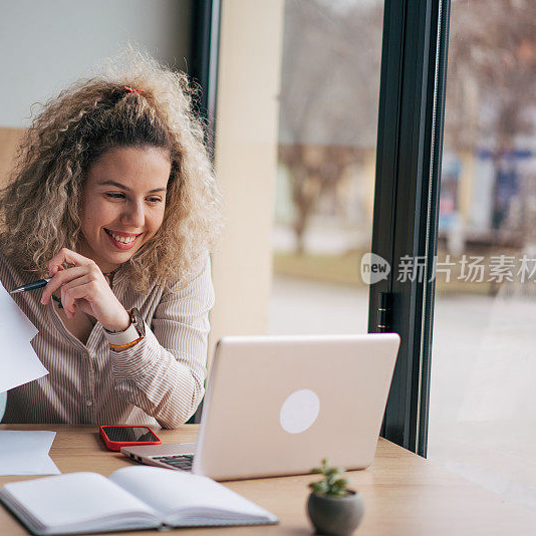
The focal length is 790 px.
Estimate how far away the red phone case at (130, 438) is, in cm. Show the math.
Edge pixels: (100, 438), (160, 438)
Actual size ~ 9.5 cm
Size in the image = 160 - 100 = 60 px
Depth = focal length * actual size / size in the image = 790 * 9.5 / 60 = 125.1 cm
